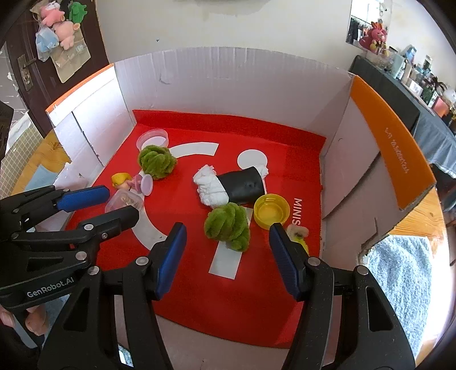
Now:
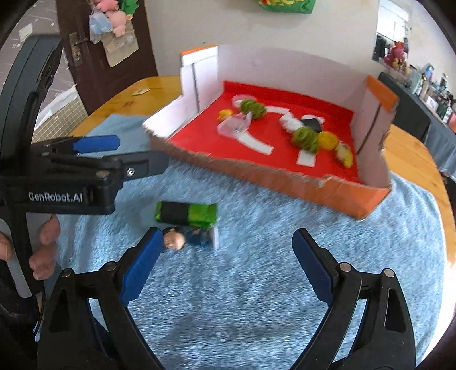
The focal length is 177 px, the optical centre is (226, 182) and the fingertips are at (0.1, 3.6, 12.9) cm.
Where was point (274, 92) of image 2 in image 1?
[200, 119]
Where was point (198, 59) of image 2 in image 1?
[78, 102]
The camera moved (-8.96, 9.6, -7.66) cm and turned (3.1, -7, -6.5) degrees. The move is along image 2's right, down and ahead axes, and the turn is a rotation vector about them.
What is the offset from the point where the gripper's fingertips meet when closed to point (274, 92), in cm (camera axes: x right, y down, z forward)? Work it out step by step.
Same point in image 1: (200, 119)
Lens distortion: too large to triangulate
Estimated depth ~ 28.6 cm
Right of the camera ~ 8.7 cm
Down from the camera ~ -16.4 cm
Offset = (right, down, depth) - fingertips = (8.7, -16.4, 28.6) - (0.1, 3.6, 12.9) = (8.6, -20.0, 15.7) cm
Would closing now pinch that exact spot? no
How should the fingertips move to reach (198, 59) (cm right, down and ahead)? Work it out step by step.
Same point in image 1: (78, 102)
Lens distortion: too large to triangulate
Estimated depth ~ 22.7 cm
Right of the camera ~ -4.5 cm
Down from the camera ~ -19.5 cm
Offset = (right, down, depth) - fingertips = (-4.5, -19.5, 22.7) - (0.1, 3.6, 12.9) = (-4.6, -23.1, 9.8) cm
Would closing now pinch that exact spot? no
